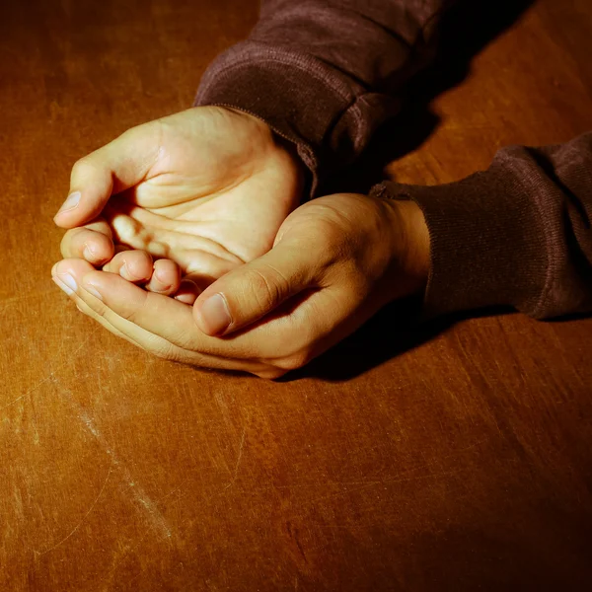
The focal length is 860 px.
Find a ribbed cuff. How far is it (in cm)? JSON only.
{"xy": [297, 102], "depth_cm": 43.3}
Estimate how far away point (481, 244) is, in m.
0.403
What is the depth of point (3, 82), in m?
0.469
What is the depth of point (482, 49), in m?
0.523
